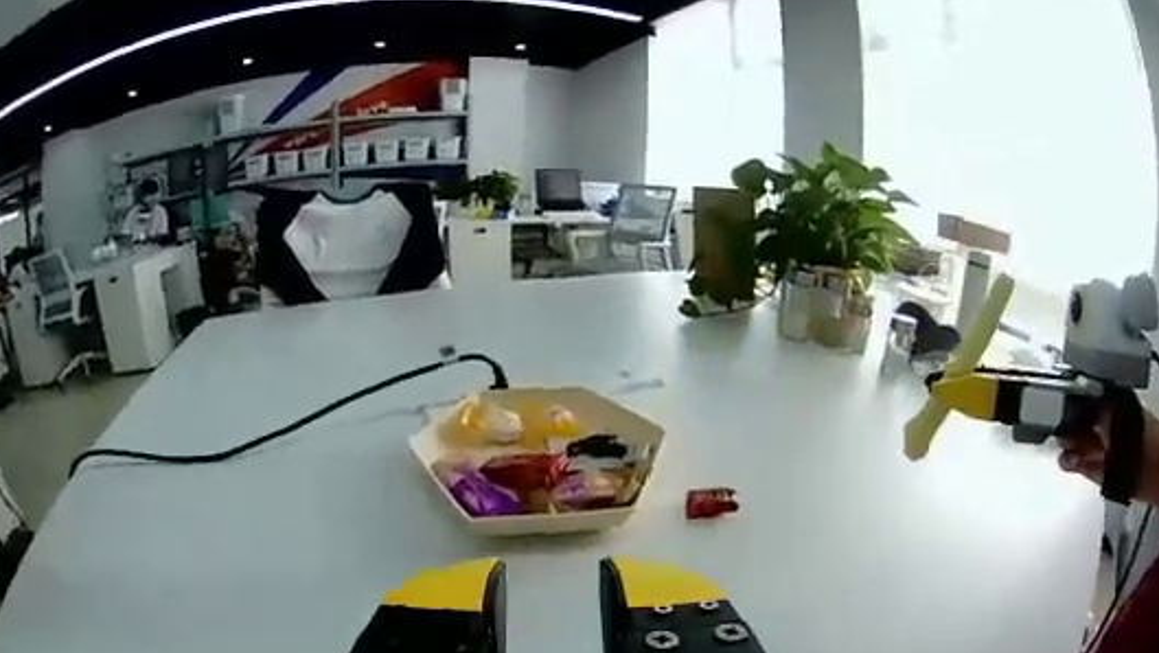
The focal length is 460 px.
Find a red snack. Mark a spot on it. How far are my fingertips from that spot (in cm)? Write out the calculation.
Where the fingertips would meet: at (548, 534), depth ≈ 12.4 cm
Red snack: at (526, 472), depth ≈ 33.3 cm
Ahead = object depth − fingertip depth = 33.3 − 12.4 = 20.9 cm
Right of the fingertips ≈ -2.0 cm
Down from the fingertips ≈ 3.5 cm
Distance = √(ahead² + right² + down²) = √(20.9² + (-2.0)² + 3.5²) = 21.3 cm
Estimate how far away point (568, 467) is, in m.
0.345
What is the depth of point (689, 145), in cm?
301.9
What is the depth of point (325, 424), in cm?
43.6
